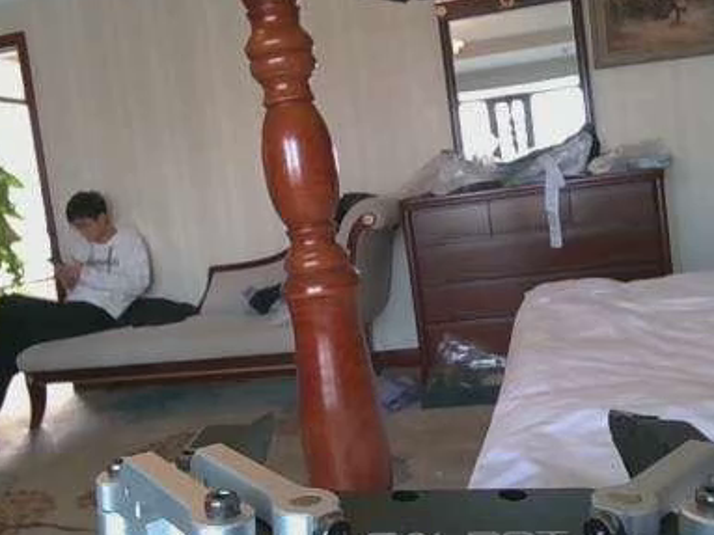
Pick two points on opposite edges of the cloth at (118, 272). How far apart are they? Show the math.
True size ≈ 34.7 cm
Edges: (83, 268), (149, 276)
Apparent size = √((149 - 83)² + (276 - 268)²) = 66 px
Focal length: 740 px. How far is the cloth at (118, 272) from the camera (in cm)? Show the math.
Distance from the camera = focal length · true size / apparent size = 740 · 34.7 / 66 = 389.1 cm
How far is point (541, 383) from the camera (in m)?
1.028
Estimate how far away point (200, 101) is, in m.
4.052
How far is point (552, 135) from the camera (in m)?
3.669
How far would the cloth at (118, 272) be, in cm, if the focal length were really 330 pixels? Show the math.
Distance from the camera = focal length · true size / apparent size = 330 · 34.7 / 66 = 173.5 cm
